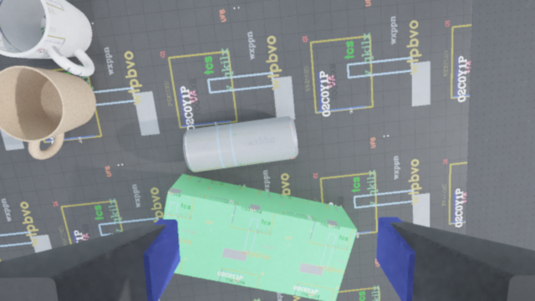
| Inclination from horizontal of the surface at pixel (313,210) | 90 degrees |
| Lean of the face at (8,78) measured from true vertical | 3 degrees |
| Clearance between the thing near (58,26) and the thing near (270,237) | 15.5 centimetres |
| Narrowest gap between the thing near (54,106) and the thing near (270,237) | 13.1 centimetres |
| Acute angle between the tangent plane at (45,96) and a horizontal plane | 1 degree |
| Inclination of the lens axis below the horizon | 78 degrees |
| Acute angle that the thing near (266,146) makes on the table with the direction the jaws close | 6 degrees |
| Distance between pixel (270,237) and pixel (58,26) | 31.3 centimetres |
